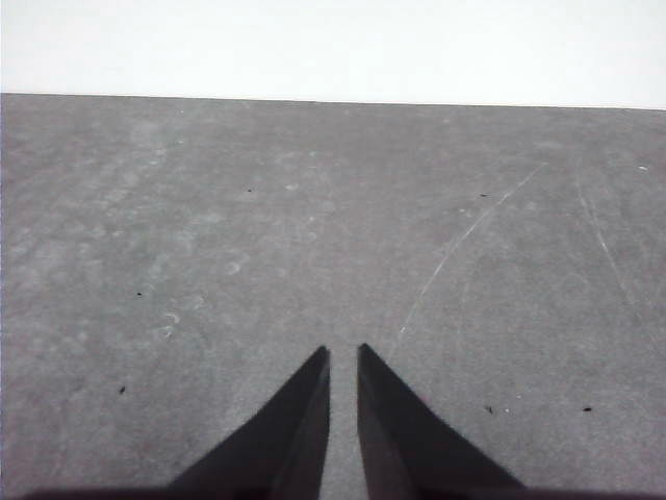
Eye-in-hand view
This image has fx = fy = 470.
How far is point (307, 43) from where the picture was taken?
635 millimetres.
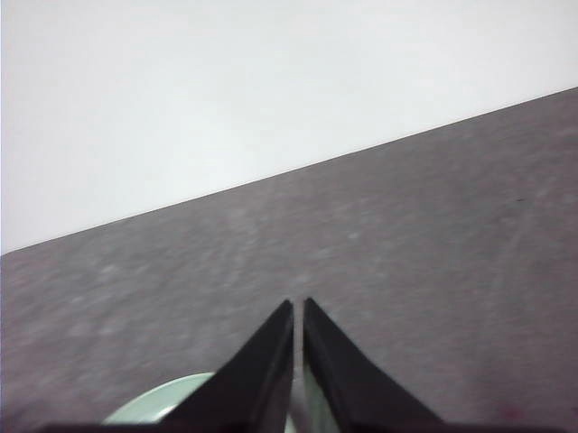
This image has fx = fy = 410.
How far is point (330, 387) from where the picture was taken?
77 millimetres.
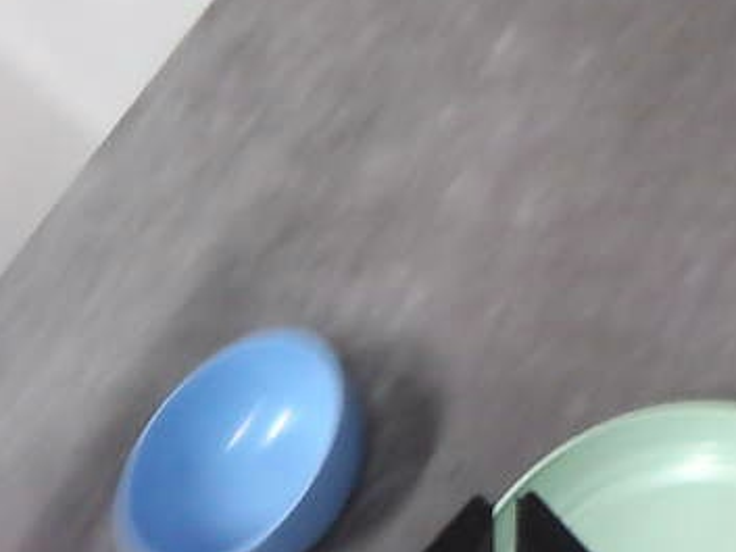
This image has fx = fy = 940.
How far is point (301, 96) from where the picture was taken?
777 millimetres.
